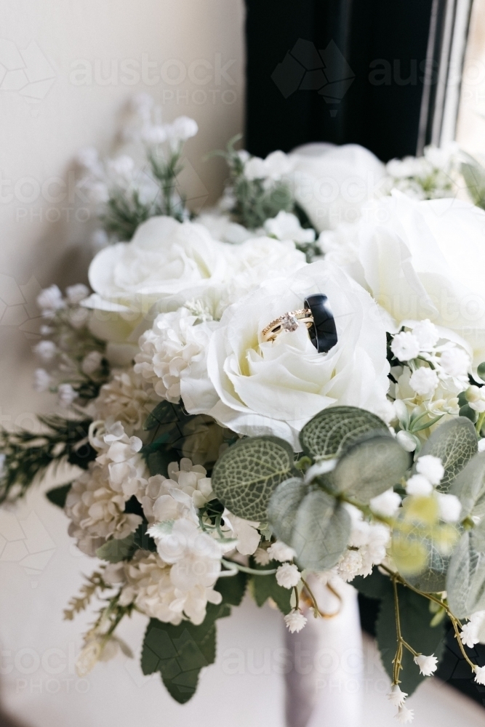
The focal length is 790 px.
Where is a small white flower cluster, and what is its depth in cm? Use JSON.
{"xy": [106, 488], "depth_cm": 34.8}
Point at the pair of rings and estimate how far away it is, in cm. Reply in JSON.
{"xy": [310, 319], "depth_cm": 30.5}
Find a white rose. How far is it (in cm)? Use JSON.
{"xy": [291, 358], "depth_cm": 29.8}
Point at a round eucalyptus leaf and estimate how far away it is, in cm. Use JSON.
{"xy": [337, 430], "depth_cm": 27.7}
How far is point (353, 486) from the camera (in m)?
0.274
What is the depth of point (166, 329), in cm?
33.7
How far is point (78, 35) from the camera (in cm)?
42.8
